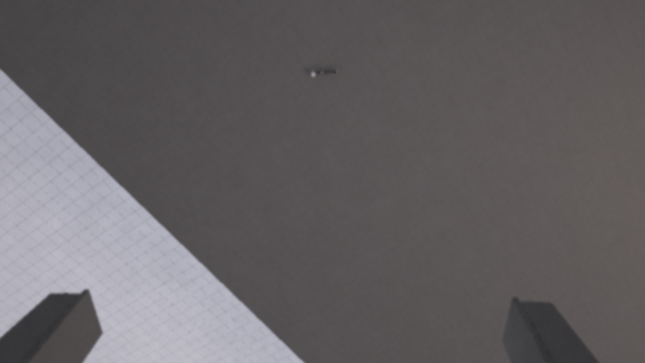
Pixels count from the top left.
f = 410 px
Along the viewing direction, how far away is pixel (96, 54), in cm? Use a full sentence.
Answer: Pixel (96, 54) is at a depth of 30.3 cm.
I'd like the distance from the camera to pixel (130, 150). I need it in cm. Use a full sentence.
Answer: Seen from the camera, pixel (130, 150) lies at a depth of 33.9 cm.
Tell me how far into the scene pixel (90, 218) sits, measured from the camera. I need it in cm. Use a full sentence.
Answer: From the lens, pixel (90, 218) is about 149.5 cm away.
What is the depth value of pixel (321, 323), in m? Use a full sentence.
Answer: Looking through the camera, pixel (321, 323) is about 0.425 m away.
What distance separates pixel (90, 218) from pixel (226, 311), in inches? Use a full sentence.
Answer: Pixel (90, 218) and pixel (226, 311) are 24.5 in apart.
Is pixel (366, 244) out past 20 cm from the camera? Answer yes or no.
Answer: Yes
